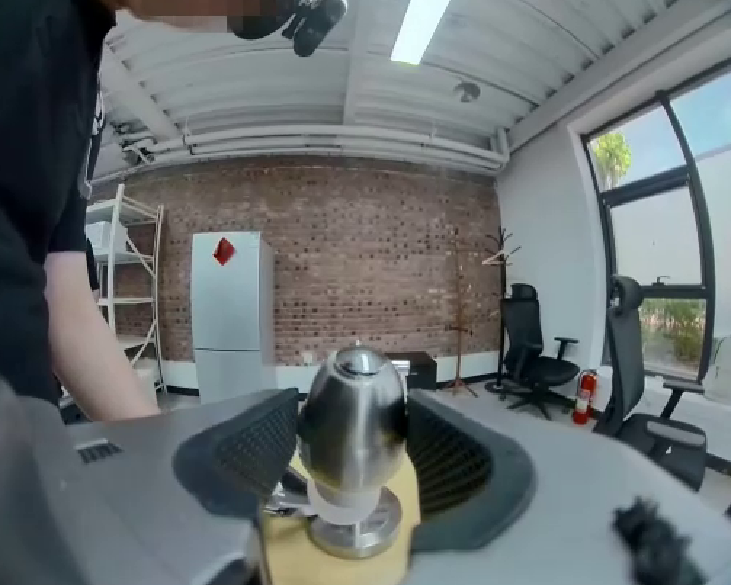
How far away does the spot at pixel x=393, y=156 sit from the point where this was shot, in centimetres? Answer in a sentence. The range from the camera to the spot at pixel x=393, y=156 is 212.8 centimetres.
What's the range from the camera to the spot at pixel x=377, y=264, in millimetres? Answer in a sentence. The estimated depth of the spot at pixel x=377, y=264 from the camera is 2182 millimetres.
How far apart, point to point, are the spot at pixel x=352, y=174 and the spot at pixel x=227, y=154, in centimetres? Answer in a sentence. Measured point to point, the spot at pixel x=352, y=174 and the spot at pixel x=227, y=154 are 133.5 centimetres apart.
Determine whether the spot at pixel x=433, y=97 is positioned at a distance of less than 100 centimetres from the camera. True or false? False
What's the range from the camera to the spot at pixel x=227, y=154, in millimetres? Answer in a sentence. The distance between the lens and the spot at pixel x=227, y=154 is 1756 millimetres.
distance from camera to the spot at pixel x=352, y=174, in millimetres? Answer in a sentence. The spot at pixel x=352, y=174 appears at a camera distance of 2125 millimetres.
